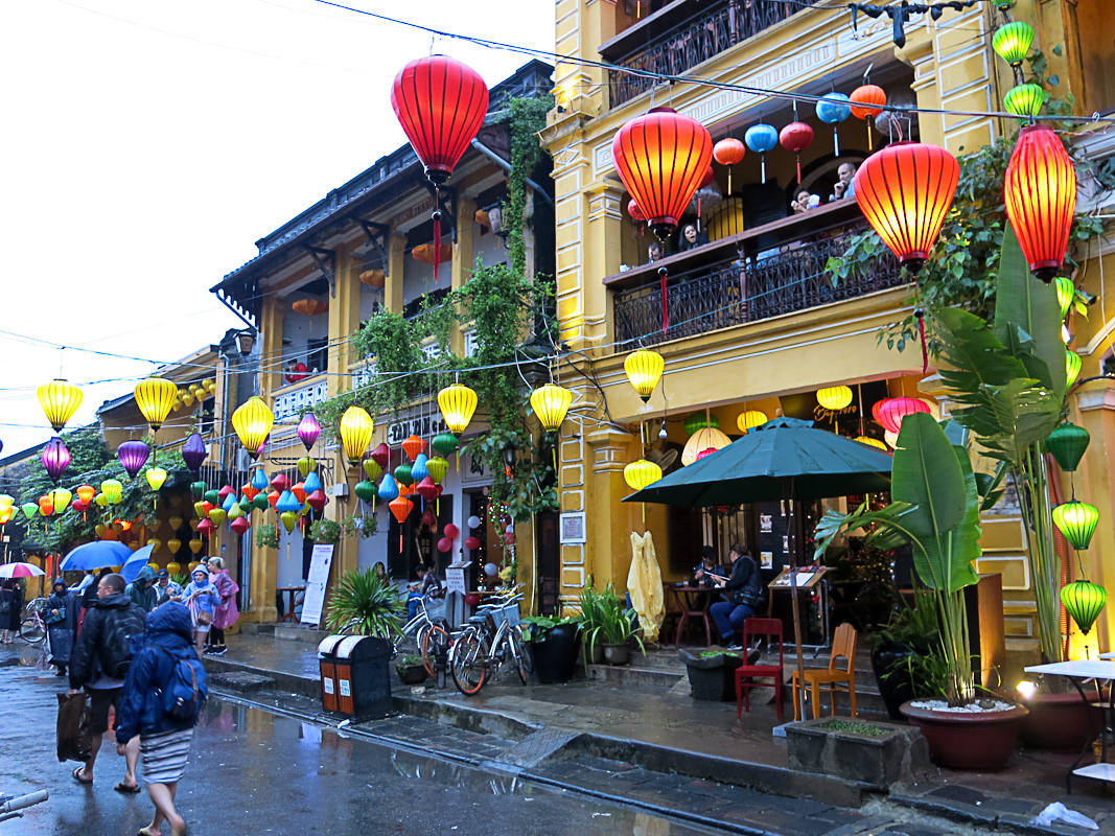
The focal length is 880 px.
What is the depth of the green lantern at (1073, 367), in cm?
806.2
